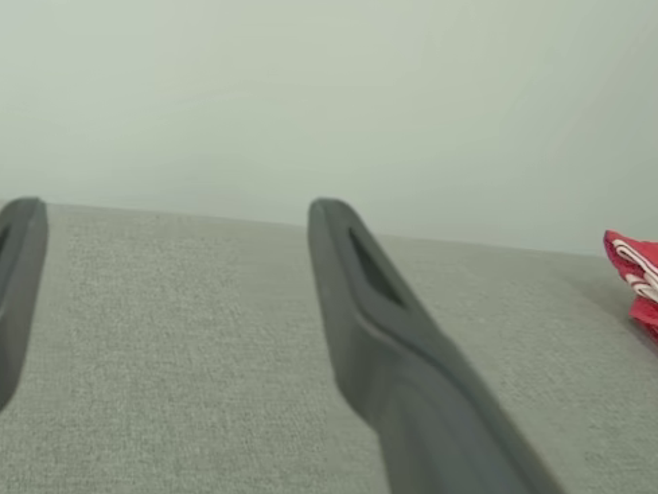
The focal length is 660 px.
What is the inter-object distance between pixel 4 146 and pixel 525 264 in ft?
1.394

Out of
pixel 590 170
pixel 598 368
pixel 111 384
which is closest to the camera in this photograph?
pixel 111 384

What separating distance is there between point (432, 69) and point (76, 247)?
1.286ft

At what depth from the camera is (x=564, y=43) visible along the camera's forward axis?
667 millimetres

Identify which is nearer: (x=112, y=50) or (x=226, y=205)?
(x=112, y=50)

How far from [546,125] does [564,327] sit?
0.991 feet

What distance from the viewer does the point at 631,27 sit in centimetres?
68.2

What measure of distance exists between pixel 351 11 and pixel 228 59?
0.114 metres

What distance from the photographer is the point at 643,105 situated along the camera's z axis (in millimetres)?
734

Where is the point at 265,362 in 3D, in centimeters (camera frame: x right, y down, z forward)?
(-3.2, 5.7, 33.5)

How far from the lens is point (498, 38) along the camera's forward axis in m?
0.642

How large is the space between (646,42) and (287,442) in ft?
1.898

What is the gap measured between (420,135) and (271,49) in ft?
0.578

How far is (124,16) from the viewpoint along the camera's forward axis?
504mm

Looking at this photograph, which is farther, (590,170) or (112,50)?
(590,170)

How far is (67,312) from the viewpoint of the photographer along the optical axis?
31.4 centimetres

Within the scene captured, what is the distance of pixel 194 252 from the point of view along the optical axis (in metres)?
0.408

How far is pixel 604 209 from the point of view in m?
0.784

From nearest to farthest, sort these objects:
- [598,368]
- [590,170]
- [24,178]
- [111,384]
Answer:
[111,384] < [598,368] < [24,178] < [590,170]

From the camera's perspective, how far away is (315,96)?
60.7 cm

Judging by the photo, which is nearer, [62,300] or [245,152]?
[62,300]

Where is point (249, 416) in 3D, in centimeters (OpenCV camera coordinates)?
(-3.5, 7.5, 30.1)

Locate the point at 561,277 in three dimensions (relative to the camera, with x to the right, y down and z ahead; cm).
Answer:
(16.3, 2.0, 53.8)
